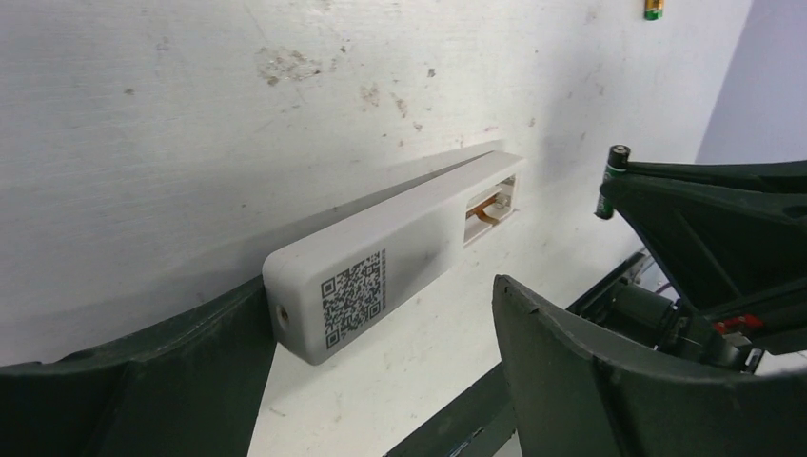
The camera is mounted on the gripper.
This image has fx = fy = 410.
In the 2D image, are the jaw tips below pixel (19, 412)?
no
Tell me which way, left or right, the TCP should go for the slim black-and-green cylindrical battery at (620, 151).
right
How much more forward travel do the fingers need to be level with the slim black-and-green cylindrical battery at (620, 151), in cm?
~8.6 cm
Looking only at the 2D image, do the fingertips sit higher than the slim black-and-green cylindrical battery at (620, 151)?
no
